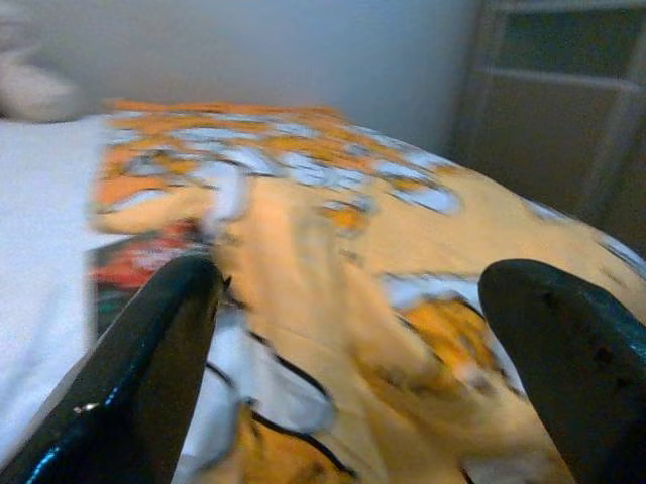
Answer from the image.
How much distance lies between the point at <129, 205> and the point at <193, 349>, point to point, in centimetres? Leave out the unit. 65.1
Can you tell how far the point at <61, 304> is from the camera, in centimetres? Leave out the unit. 45.6
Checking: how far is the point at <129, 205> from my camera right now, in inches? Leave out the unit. 26.1
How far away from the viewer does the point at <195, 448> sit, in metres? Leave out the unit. 0.345
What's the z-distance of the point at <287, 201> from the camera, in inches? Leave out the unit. 19.2
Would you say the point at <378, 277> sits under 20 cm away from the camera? no
